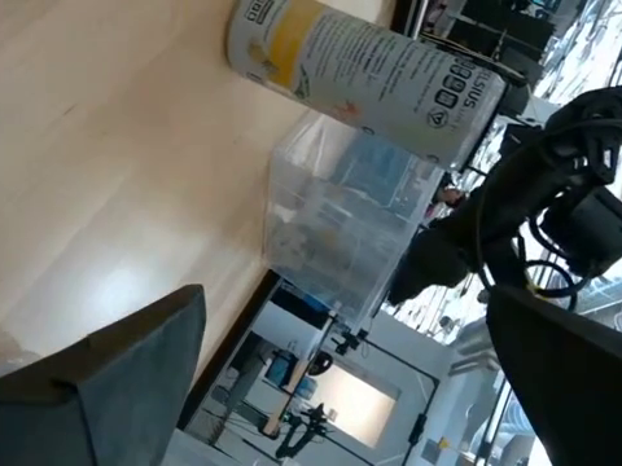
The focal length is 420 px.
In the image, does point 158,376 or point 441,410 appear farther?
point 441,410

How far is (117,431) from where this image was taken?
0.066m

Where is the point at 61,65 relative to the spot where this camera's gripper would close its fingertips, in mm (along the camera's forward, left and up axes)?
(49, 106, 82)

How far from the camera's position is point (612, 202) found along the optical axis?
397mm

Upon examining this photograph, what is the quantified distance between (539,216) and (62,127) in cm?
42.9

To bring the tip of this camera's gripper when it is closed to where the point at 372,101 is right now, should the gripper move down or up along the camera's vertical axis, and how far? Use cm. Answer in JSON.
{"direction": "up", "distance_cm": 8.7}

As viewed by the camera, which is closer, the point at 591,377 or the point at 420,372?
the point at 591,377

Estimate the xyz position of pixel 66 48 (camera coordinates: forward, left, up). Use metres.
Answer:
(0.157, 0.092, 0.069)

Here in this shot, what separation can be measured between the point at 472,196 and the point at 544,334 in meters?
0.374

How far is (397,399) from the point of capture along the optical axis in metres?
4.332

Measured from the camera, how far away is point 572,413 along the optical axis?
8.1 cm

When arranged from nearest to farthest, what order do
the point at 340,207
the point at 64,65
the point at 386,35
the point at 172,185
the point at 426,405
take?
the point at 64,65, the point at 386,35, the point at 172,185, the point at 340,207, the point at 426,405

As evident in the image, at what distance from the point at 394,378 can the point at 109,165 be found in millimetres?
4564

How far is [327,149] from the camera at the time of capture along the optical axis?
0.411m

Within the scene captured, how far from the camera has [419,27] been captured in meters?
0.640

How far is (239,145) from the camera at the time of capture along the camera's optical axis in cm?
33.1

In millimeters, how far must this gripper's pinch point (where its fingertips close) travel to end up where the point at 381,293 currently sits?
327

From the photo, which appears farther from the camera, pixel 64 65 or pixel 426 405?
pixel 426 405

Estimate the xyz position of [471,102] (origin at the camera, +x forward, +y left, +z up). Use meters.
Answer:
(0.205, -0.079, 0.064)

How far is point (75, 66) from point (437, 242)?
35.4cm

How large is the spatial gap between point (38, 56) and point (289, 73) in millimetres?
124

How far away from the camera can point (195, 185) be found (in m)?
0.297

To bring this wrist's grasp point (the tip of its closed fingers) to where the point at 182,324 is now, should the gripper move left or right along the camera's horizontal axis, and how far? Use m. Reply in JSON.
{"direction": "left", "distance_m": 0.038}

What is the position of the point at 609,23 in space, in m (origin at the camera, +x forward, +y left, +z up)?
(4.096, -2.955, 2.068)

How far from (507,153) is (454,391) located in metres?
4.457

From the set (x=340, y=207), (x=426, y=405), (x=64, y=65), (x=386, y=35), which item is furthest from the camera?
(x=426, y=405)

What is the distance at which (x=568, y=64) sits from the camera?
4.204m
